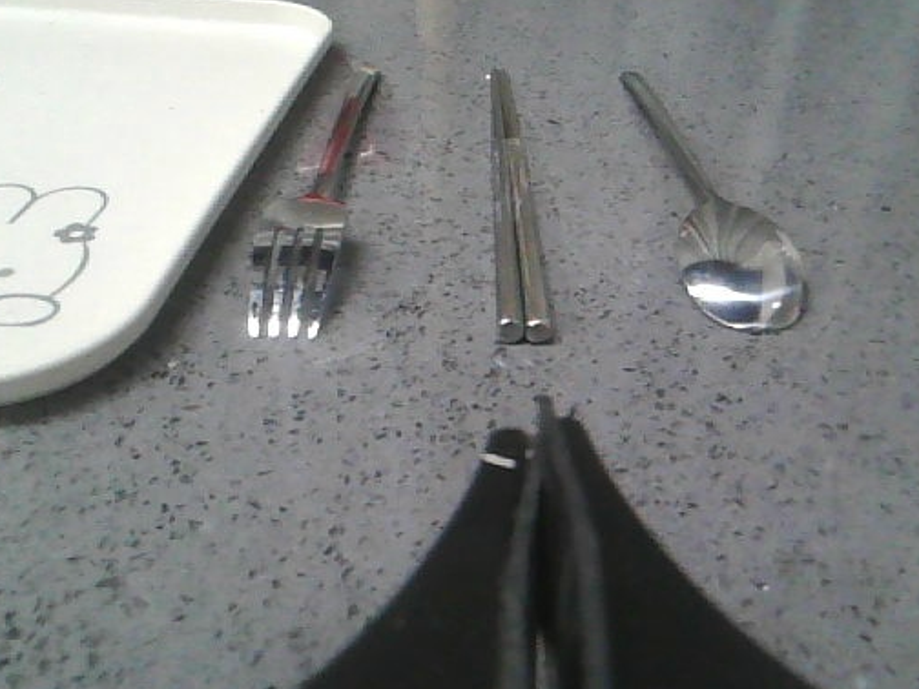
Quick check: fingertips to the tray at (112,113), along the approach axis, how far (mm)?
Close to 231 mm.
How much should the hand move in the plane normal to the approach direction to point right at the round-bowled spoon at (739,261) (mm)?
Move the gripper 59 mm right and 26 mm down.
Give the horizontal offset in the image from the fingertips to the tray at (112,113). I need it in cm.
15.7 cm left.
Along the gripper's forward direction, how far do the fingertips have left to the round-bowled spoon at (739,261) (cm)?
15.1 cm ahead.
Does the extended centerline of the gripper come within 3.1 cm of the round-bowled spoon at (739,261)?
Nope
